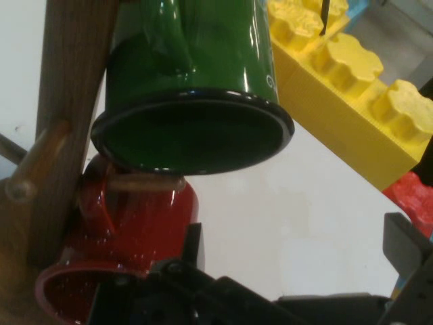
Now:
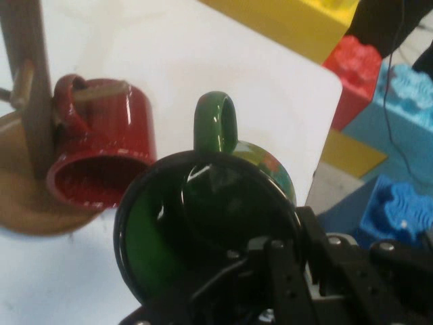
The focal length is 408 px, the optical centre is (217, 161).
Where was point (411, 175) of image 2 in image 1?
out of view
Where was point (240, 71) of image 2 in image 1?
[302, 185]
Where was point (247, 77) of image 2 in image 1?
[308, 194]
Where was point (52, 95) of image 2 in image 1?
[82, 172]
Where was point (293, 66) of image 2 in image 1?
[363, 194]
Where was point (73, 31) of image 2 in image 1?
hidden
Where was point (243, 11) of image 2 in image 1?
[305, 121]
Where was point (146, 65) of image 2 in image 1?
hidden
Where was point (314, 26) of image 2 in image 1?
[378, 153]
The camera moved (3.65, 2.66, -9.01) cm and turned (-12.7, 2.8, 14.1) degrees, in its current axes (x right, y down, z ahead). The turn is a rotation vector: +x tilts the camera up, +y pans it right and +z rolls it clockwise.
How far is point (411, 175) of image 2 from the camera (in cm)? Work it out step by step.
In image 1: out of view, so can't triangulate
Depth by eye ≈ 122.9 cm
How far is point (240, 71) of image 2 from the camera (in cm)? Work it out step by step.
In image 1: (302, 185)
Lens distortion: small
Without the rotation = (302, 185) rotated by (12.7, -2.8, -14.1) degrees = (275, 76)
Parallax in x = 275 - 240 = 35 px
Pixels from centre = 275 - 217 = 58 px
Depth = (focal length × move right - pixels from centre × move ahead) / parallax = (408 × 3.65 - 58 × (-9.01)) / 35 = (1489.2 - (-522.58)) / 35 = 2011.78 / 35 = 57.5 cm
